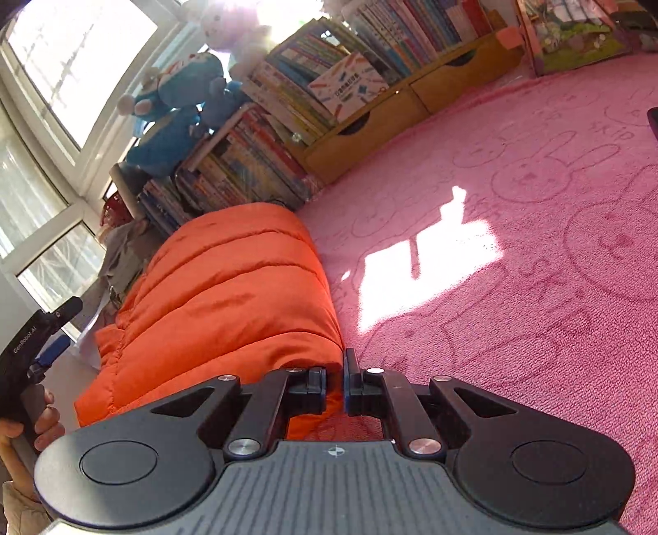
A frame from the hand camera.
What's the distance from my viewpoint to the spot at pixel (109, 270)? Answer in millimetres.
Around 680 millimetres.
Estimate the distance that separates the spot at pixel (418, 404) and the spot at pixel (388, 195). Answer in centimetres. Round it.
They're about 29 centimetres apart.
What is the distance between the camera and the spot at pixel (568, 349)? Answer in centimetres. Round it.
I'd say 9 centimetres.
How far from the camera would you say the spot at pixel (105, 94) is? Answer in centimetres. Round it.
Maybe 60 centimetres.
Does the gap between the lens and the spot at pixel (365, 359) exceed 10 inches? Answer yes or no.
no
